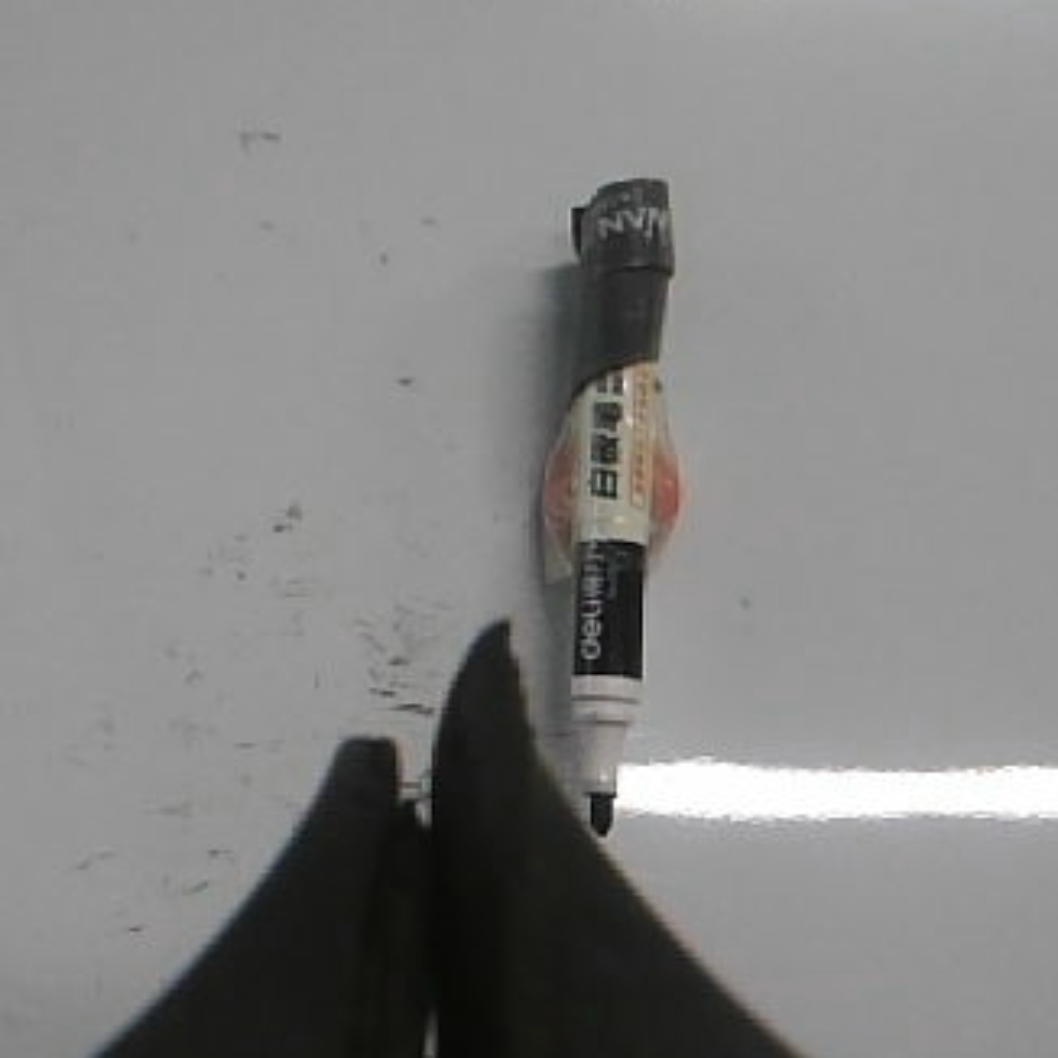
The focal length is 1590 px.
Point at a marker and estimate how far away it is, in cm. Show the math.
Location: (611, 485)
Endpoints: (546, 506), (676, 506)
Size in pixels = 676 − 546 = 130 px
Physical size ≈ 2.7 cm
Distance = focal length × physical size ÷ size in pixels = 1590 × 2.7 ÷ 130 = 33.0 cm
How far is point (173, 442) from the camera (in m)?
0.355
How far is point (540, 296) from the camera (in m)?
0.363
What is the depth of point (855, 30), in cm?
37.7
